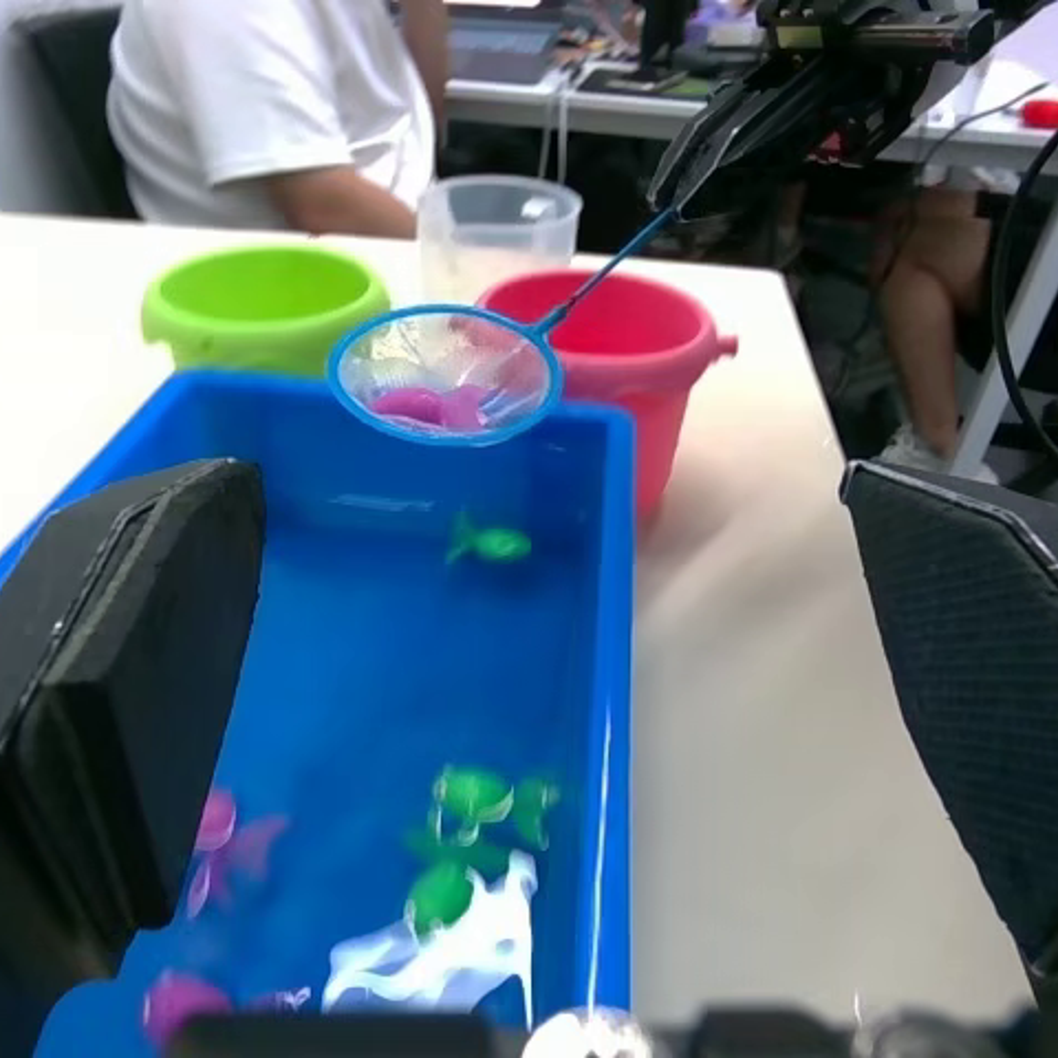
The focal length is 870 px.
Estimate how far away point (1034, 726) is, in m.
0.066
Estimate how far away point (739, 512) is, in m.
0.417
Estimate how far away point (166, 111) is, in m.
0.867
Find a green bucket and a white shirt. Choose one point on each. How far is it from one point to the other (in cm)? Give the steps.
Green bucket: pixel (258, 307), depth ≈ 44.1 cm
White shirt: pixel (234, 89), depth ≈ 83.3 cm
Difference across the image ≈ 34.2 cm
Depth difference = 83.3 - 44.1 = 39.2 cm
Total distance = √(difference across the image² + depth difference²) = √(34.2² + 39.2²) = 52.0 cm
